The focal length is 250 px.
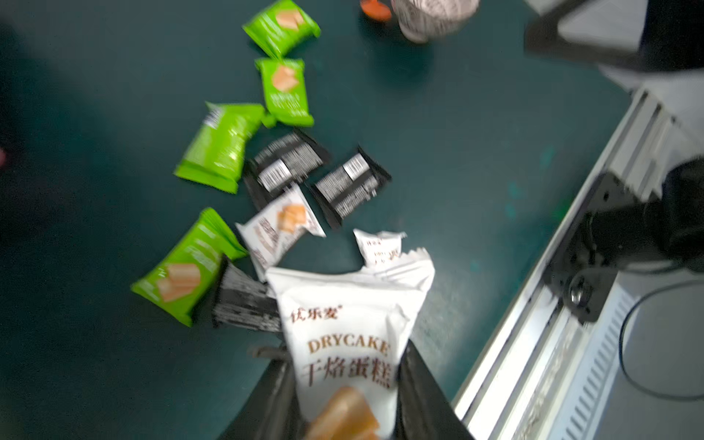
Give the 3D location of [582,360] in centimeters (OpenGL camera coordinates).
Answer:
(25.5, -15.0, -26.8)

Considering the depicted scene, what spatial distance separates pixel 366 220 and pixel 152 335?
20.8 centimetres

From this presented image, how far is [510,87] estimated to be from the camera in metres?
0.35

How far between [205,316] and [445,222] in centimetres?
25.4

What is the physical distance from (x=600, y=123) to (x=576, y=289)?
0.26m

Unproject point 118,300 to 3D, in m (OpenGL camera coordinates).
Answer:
(-0.188, -0.066, -0.201)

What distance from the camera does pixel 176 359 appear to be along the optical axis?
0.20 m

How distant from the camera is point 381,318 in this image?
74 millimetres

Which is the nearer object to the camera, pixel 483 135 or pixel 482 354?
pixel 482 354

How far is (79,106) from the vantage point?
0.751ft

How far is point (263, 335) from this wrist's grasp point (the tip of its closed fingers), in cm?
15.2

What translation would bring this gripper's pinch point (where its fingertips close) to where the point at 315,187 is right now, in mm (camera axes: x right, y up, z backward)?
(-32, 75, -149)

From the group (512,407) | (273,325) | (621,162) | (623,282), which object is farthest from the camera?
(621,162)

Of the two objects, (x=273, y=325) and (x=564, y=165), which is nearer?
(x=273, y=325)

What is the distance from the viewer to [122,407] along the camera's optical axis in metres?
0.19

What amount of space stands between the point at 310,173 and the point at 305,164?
1.2 cm

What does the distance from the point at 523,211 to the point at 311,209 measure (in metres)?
0.26

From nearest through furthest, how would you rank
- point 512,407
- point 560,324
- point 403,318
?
point 403,318
point 512,407
point 560,324

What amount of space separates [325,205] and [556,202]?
299 millimetres

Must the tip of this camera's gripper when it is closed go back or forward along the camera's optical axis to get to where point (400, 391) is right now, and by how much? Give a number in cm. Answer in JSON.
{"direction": "back", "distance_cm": 2.9}

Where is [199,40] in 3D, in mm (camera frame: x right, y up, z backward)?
(-163, 178, -269)

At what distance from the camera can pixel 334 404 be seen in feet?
0.21

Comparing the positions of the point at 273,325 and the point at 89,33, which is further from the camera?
the point at 89,33

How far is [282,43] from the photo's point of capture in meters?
0.27

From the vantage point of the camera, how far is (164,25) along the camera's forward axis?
26.5 cm

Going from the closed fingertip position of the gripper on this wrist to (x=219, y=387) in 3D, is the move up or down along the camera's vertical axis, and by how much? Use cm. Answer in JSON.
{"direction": "down", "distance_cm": 8.3}

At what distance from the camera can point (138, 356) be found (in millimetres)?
195
